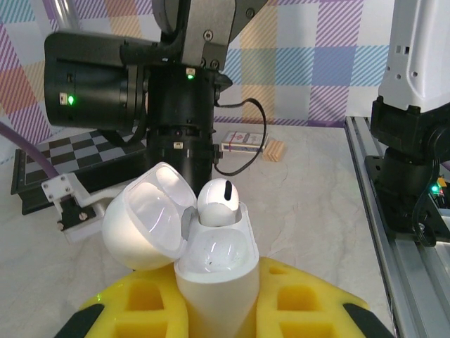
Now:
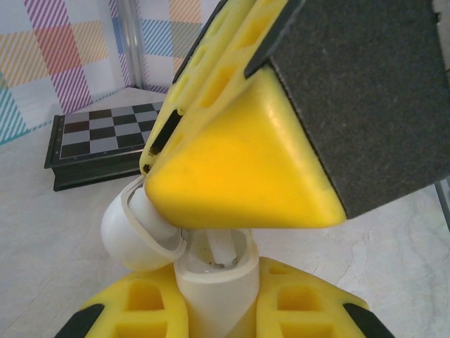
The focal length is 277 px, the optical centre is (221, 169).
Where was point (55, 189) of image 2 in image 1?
[23, 213]
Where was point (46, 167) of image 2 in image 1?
[12, 193]
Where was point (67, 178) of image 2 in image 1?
[34, 201]
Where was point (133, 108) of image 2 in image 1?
[89, 133]
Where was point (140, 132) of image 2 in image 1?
[98, 152]
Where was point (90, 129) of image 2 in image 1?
[51, 157]
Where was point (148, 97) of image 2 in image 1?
hidden
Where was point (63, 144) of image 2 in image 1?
[27, 172]
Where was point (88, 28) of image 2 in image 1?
[40, 67]
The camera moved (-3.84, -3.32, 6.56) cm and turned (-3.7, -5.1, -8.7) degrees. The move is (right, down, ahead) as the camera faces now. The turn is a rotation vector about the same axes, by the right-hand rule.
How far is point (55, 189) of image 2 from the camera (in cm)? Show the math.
In image 1: (23, 213)
Lens distortion: small
Corrected for the turn = (23, 213) rotated by (3.7, 5.1, 8.7) degrees = (56, 166)
Disparity in y = 166 - 189 = -23 px
Pixels from centre = 166 - 169 = -3 px
Depth = (focal length × move down - pixels from centre × move ahead) / disparity = (277 × (-3.32) - (-3) × 6.56) / (-23) = (-919.64 - (-19.68)) / (-23) = -899.96 / (-23) = 39.1 cm
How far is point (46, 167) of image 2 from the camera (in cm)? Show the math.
In image 1: (12, 193)
Lens distortion: small
Corrected for the turn = (12, 193) rotated by (3.7, 5.1, 8.7) degrees = (48, 146)
Disparity in y = 146 - 167 = -21 px
Pixels from centre = 146 - 169 = -23 px
Depth = (focal length × move down - pixels from centre × move ahead) / disparity = (277 × (-3.32) - (-23) × 6.56) / (-21) = (-919.64 - (-150.88)) / (-21) = -768.76 / (-21) = 36.6 cm
